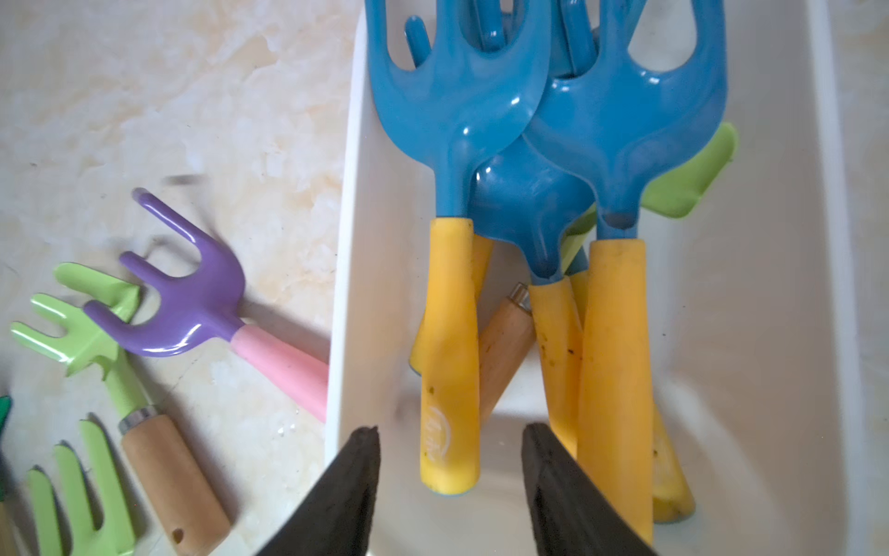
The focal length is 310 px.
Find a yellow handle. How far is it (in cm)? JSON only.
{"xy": [449, 396], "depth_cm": 12.0}
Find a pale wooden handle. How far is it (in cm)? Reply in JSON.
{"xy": [196, 524], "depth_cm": 17.0}
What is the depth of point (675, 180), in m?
0.127
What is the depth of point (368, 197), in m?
0.134
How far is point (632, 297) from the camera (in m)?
0.106
